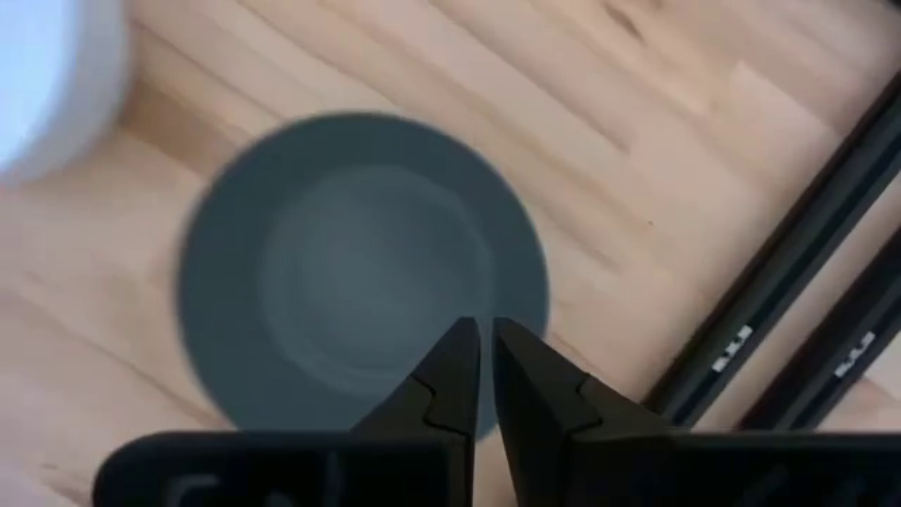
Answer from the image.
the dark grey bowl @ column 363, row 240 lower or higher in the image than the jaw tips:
higher
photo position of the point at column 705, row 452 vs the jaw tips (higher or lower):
lower
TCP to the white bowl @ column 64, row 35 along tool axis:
11.4 centimetres
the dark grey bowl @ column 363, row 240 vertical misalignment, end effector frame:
down by 2.4 centimetres
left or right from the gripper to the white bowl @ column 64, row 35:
left
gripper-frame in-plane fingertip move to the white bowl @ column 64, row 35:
left by 17.1 centimetres; up by 7.6 centimetres
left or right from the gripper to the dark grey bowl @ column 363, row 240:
left
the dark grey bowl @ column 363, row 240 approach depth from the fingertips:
14.2 centimetres
